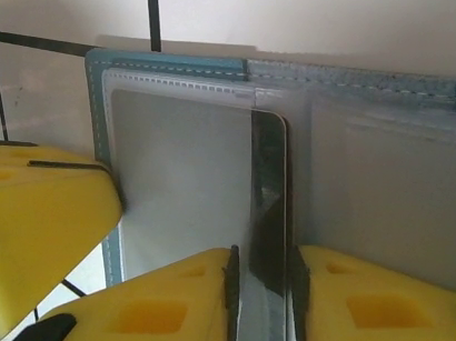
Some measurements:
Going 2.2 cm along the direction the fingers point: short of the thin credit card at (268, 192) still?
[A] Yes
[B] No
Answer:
B
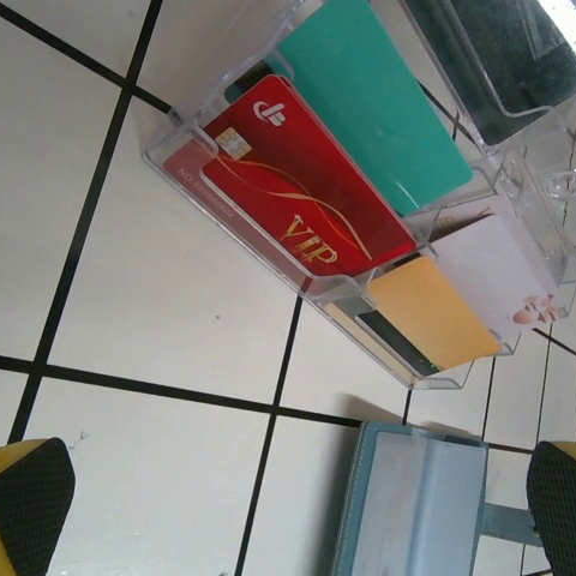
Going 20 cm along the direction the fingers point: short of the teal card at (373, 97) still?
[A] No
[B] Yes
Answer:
A
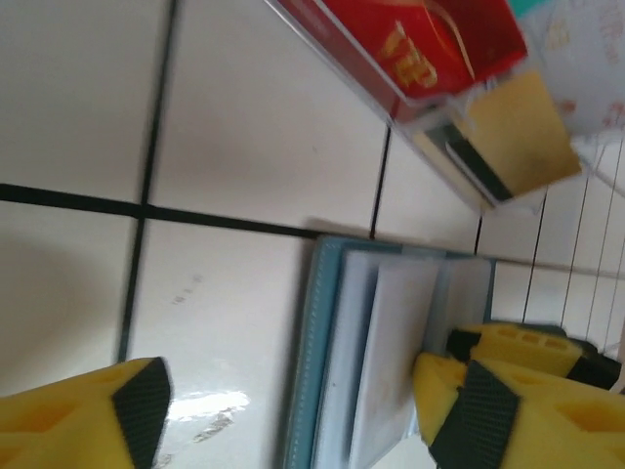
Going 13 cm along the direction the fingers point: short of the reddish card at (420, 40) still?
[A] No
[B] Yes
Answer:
A
